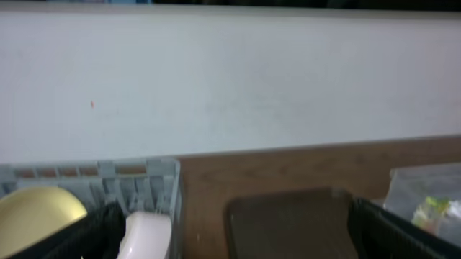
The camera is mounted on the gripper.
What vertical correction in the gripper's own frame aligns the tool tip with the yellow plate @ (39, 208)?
It's 0.166 meters down in the gripper's frame.
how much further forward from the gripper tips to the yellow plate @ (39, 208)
Looks like 0.167 meters.
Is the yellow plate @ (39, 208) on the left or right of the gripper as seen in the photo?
Pretty sure it's left.
